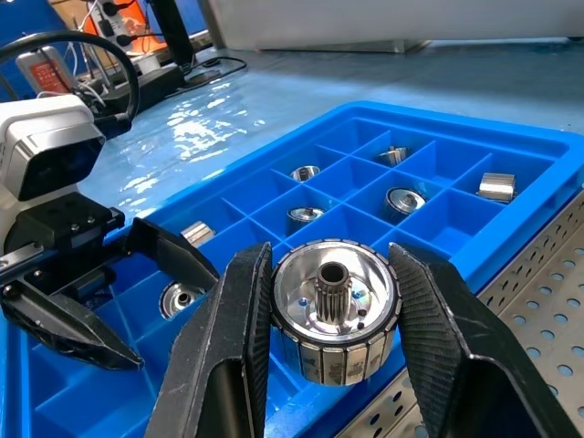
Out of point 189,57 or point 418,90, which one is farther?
point 189,57

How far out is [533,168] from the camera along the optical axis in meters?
0.24

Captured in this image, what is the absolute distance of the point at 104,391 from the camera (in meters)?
0.19

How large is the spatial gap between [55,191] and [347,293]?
19.1cm

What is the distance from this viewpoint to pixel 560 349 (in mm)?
181

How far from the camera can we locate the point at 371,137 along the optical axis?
1.168 feet

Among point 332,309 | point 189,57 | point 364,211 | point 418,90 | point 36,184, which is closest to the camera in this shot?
point 332,309

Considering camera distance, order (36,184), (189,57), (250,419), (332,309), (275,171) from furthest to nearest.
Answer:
(189,57)
(275,171)
(36,184)
(332,309)
(250,419)

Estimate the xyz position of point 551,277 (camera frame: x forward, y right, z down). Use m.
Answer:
(0.214, 0.159, 0.034)

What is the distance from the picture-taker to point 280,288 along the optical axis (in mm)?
91

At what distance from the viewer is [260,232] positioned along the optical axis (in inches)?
10.41

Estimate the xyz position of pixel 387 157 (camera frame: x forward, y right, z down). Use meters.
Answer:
(0.314, 0.087, -0.056)

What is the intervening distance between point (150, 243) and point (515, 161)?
0.851 feet

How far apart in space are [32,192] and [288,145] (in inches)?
8.13

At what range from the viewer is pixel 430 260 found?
81 millimetres

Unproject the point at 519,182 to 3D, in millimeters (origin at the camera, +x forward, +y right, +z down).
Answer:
(249, 162, -28)

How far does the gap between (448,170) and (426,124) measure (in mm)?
46

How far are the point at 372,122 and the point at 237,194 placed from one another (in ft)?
0.50

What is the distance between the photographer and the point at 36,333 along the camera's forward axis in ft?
0.57

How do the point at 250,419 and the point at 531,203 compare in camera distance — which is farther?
the point at 531,203

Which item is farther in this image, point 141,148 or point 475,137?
point 141,148

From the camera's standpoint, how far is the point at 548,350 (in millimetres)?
181

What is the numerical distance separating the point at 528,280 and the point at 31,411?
27.8cm
